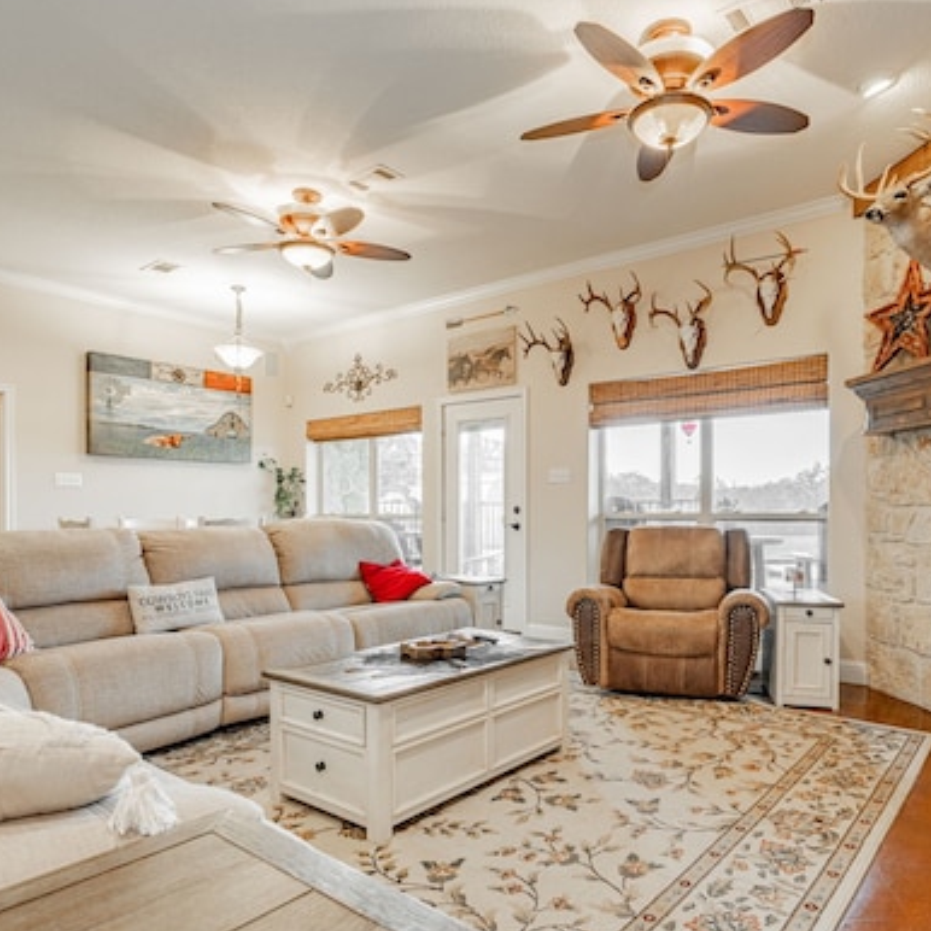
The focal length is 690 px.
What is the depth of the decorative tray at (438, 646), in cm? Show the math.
Edges: (399, 648), (479, 644)
Actual size ≈ 31.2 cm
Size in pixels = √((479 − 399)² + (648 − 644)²) = 80 px
Depth = focal length × actual size / size in pixels = 690 × 31.2 / 80 = 269.1 cm
